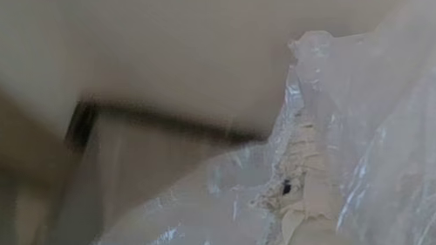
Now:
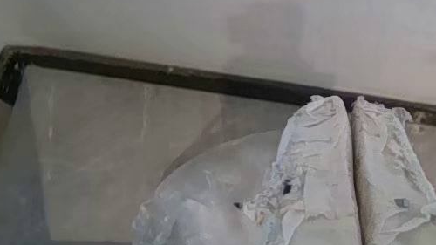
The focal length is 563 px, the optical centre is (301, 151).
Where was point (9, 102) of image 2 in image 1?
[79, 150]
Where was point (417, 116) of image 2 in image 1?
out of view
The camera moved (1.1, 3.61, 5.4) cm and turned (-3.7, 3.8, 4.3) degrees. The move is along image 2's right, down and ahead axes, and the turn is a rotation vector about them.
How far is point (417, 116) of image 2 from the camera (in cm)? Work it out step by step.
Same point in image 1: out of view, so can't triangulate
Depth: about 73.2 cm
